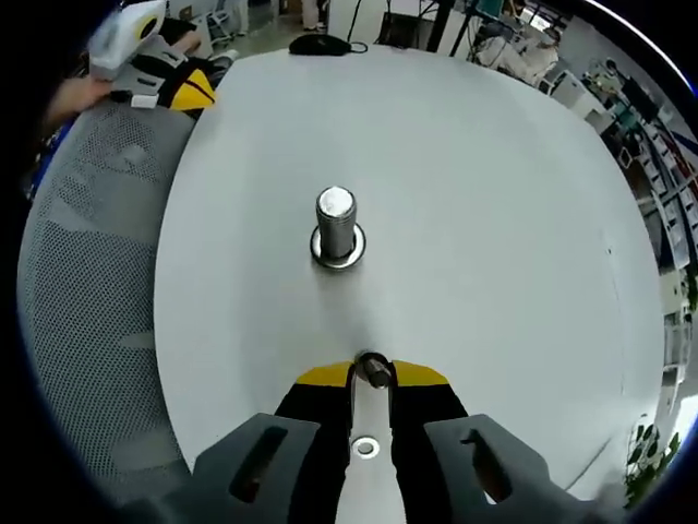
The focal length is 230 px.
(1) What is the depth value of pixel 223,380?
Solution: Roughly 12.3cm.
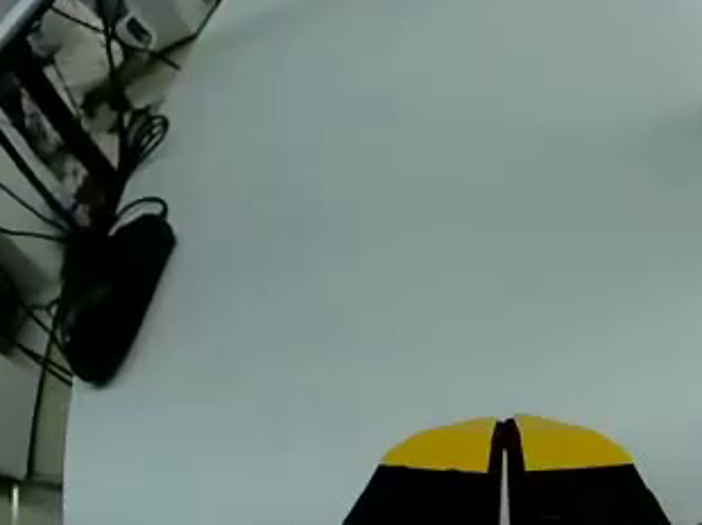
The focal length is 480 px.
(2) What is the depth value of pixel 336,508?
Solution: Roughly 16.6cm.
